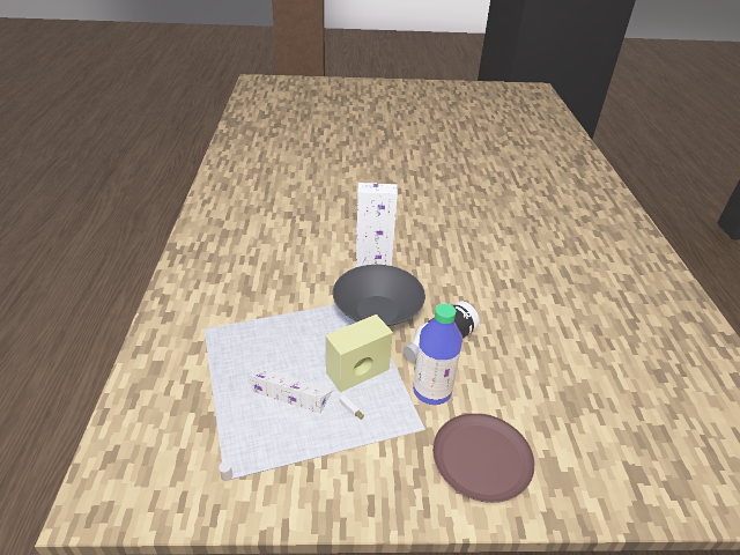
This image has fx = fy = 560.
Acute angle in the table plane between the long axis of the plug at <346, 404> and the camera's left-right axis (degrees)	48 degrees
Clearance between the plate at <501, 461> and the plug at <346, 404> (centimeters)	11.5 cm
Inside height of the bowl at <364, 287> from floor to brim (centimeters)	4.3 cm
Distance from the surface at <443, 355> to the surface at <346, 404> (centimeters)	17.8 cm
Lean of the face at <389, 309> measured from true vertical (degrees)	90 degrees
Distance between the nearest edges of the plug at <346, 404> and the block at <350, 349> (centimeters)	1.4 cm
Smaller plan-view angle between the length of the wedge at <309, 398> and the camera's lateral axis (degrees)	20 degrees
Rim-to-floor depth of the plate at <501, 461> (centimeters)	1.0 cm
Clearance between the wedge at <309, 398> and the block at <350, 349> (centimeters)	0.7 cm
